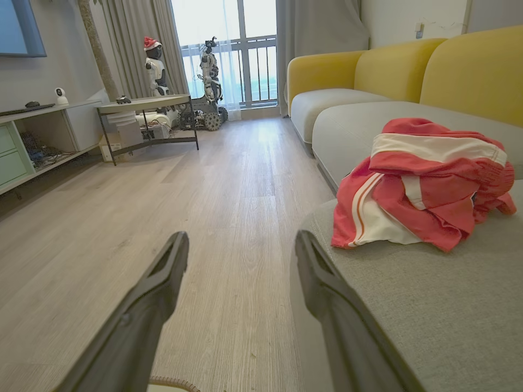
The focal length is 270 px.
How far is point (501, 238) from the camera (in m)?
0.340
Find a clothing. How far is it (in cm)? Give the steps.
Pixel: (423, 189)
Endpoints: (423, 241), (427, 120)
Span in the image = sqrt((427 - 423)^2 + (241 - 120)^2) = 121 px
Physical span ≈ 16.7 cm
Distance = focal length * physical span / span in the image = 270 * 16.7 / 121 = 37.3 cm
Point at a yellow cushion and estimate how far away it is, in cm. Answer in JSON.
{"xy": [508, 74], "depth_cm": 96.5}
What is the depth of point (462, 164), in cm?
32.6
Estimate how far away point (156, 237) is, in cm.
117.4
